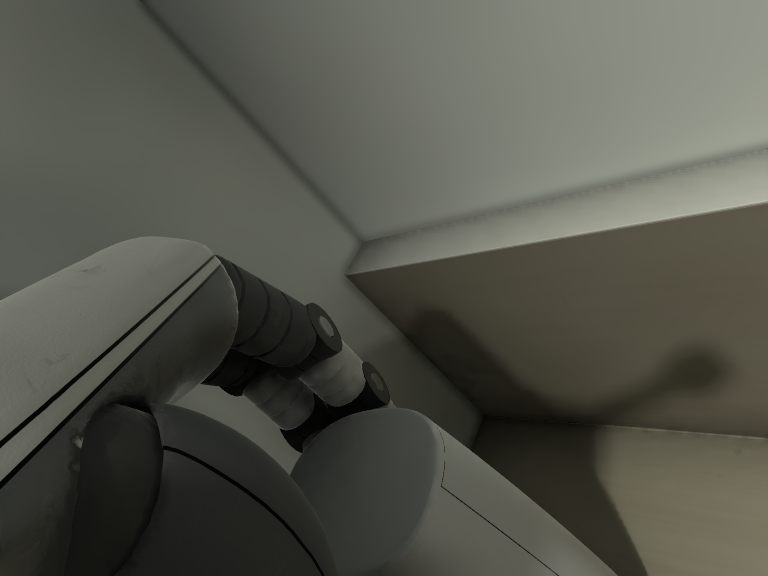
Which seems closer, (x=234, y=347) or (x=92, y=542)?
(x=92, y=542)

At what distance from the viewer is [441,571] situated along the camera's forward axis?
0.180 m

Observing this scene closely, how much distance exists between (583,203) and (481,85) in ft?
0.246

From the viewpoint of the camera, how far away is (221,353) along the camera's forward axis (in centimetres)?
15.0

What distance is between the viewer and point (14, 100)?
0.272 m

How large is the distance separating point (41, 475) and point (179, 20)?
0.977 ft

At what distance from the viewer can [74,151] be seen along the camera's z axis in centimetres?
28.8

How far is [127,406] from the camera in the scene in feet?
0.362

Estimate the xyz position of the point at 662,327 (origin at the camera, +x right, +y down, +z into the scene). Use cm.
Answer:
(14.1, 2.0, 29.7)

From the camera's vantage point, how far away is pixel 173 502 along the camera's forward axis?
0.093 meters

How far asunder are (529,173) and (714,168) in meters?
0.083

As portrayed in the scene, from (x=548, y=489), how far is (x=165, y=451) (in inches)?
14.01

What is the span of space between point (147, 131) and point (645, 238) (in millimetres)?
255

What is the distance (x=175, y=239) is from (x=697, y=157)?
21.4cm

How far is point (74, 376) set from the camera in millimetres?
95

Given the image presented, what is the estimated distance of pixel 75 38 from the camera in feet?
0.961

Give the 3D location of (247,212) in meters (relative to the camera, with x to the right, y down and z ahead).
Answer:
(-0.082, -0.045, 0.350)

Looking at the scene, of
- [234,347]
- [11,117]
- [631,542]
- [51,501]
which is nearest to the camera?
[51,501]

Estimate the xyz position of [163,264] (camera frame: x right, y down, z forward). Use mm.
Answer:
(-52, -6, 139)

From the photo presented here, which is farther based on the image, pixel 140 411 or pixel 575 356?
pixel 575 356

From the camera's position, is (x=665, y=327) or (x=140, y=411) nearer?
(x=140, y=411)

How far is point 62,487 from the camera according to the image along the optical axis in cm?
8.3

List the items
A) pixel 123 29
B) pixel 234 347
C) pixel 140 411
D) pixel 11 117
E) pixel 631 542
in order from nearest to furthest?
pixel 140 411
pixel 234 347
pixel 11 117
pixel 123 29
pixel 631 542
